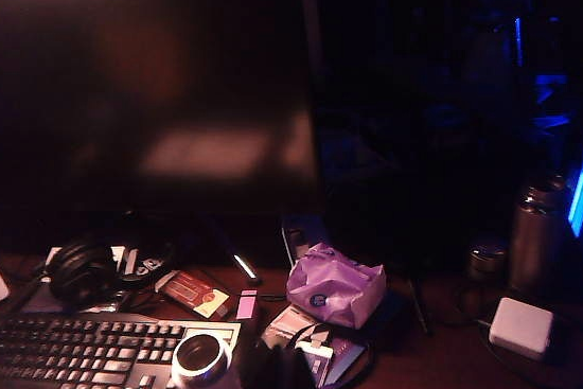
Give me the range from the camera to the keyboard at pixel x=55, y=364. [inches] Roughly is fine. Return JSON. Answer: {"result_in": 29}
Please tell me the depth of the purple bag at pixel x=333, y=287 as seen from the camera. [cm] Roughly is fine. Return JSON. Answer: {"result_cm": 75}
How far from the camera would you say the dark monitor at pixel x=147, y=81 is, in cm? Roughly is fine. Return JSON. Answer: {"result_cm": 72}
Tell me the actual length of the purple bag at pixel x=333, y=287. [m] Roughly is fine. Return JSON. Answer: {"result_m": 0.15}
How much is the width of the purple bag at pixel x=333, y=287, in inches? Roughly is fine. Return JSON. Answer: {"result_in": 4}
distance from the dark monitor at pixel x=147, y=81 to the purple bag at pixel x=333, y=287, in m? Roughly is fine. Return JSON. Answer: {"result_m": 0.42}
